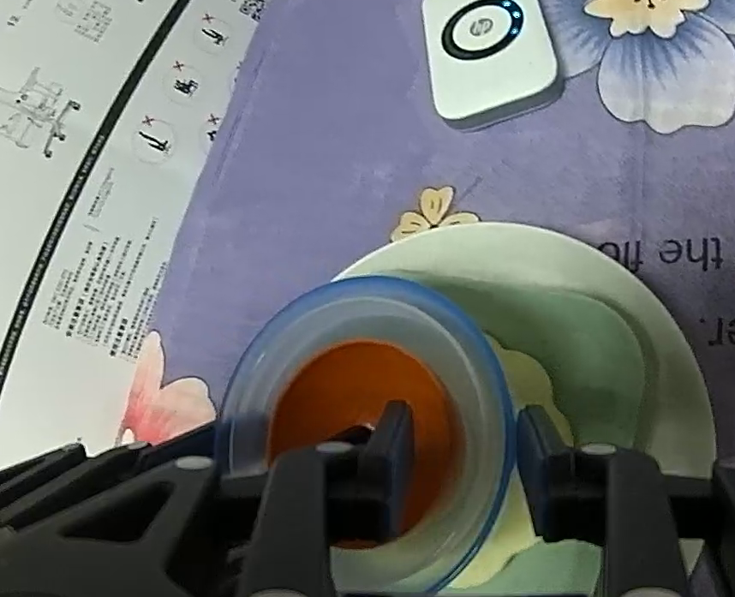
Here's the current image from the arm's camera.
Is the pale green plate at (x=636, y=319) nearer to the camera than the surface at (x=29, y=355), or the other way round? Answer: the pale green plate at (x=636, y=319)
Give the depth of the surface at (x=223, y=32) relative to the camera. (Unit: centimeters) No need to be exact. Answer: roughly 44 centimeters
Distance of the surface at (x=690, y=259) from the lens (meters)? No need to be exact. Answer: roughly 0.22 meters
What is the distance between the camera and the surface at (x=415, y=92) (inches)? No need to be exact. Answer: roughly 13 inches
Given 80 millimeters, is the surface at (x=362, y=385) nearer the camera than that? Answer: no
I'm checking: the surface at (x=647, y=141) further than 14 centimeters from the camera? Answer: yes
